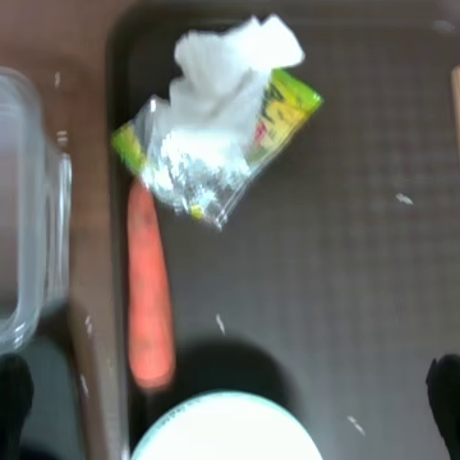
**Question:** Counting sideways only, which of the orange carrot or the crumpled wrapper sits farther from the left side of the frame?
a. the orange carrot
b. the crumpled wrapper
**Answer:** b

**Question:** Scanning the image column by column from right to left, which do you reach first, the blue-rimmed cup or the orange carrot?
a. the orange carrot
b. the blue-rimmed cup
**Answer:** b

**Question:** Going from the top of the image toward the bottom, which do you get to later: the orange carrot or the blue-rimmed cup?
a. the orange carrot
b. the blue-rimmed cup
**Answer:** b

